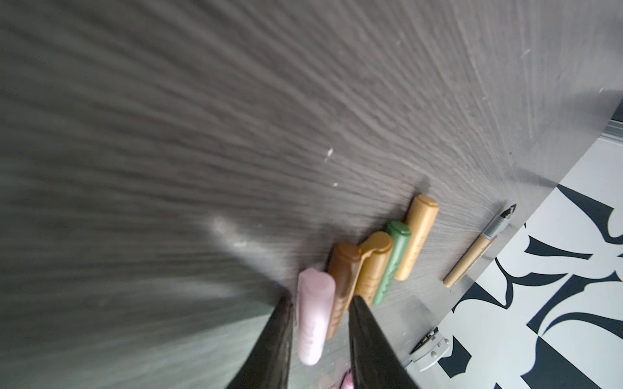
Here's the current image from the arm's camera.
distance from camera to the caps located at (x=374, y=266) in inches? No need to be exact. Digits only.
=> 4
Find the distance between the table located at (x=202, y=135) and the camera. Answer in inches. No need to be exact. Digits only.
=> 2
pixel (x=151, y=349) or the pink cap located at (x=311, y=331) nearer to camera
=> pixel (x=151, y=349)
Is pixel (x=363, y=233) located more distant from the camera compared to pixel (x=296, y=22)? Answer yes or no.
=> yes
